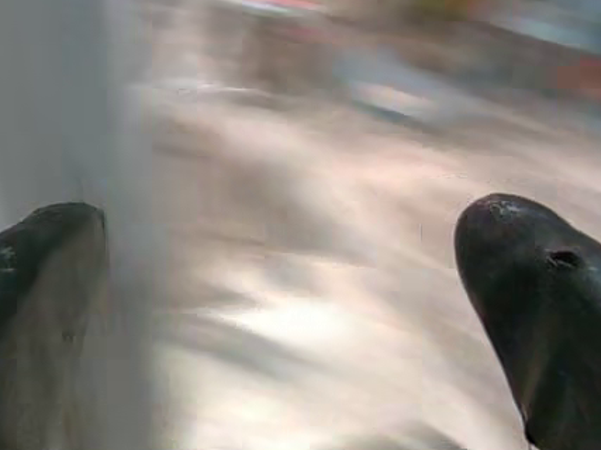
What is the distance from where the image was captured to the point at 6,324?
63 mm

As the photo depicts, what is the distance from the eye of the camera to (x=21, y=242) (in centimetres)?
7.4

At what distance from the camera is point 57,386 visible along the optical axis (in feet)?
0.244

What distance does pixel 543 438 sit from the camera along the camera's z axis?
0.080 meters

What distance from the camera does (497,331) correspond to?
91 mm
